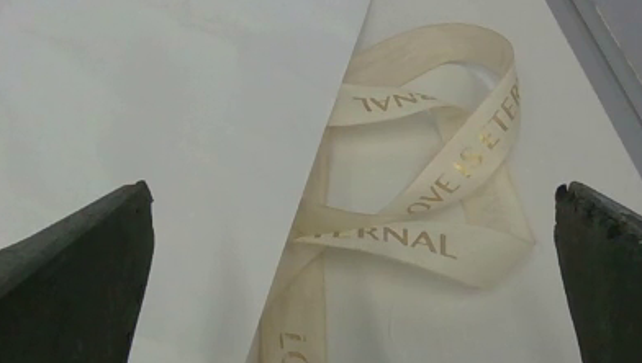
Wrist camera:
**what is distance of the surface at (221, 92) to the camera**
285 millimetres

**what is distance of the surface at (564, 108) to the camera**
336 millimetres

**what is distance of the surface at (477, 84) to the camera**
318 millimetres

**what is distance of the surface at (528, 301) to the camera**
266 millimetres

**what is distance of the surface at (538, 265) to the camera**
277 millimetres

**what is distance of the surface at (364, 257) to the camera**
262 millimetres

